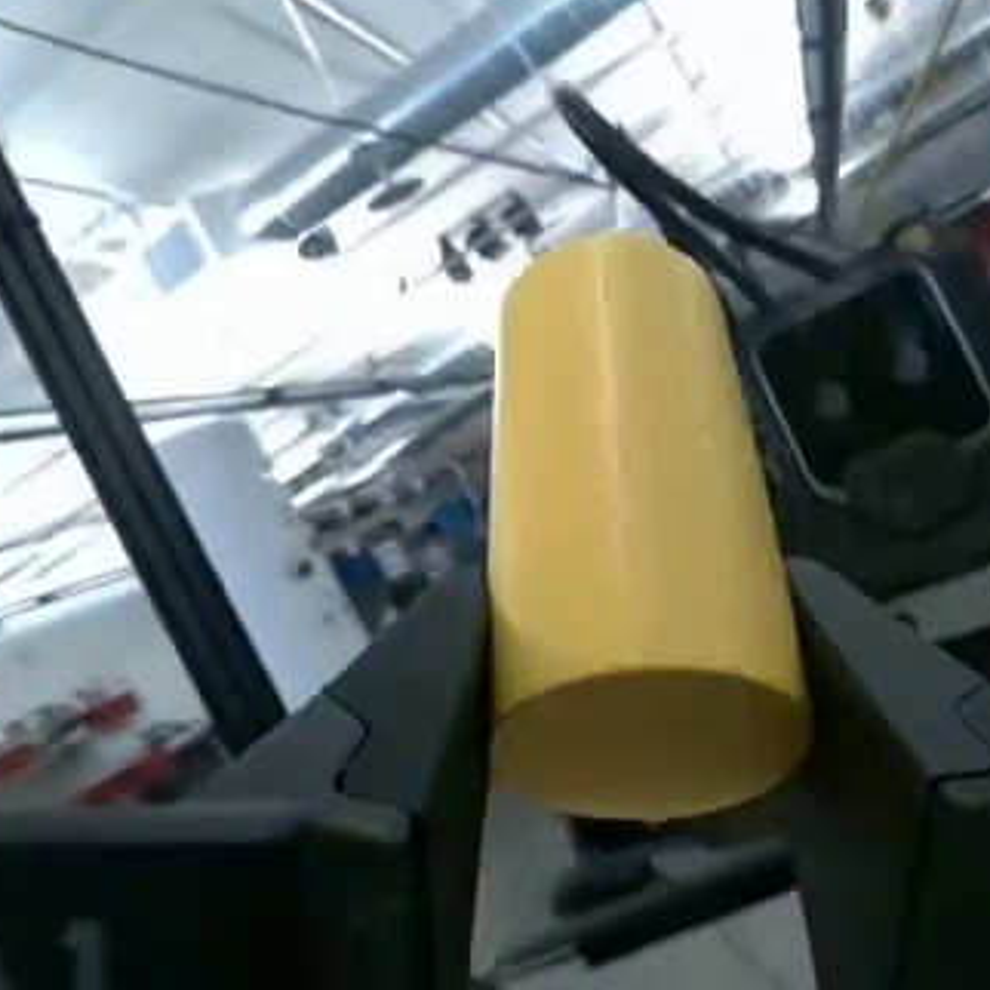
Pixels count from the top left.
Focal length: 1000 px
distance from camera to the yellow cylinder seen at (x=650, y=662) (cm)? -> 8.2 centimetres
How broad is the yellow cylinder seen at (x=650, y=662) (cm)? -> 2.7 centimetres
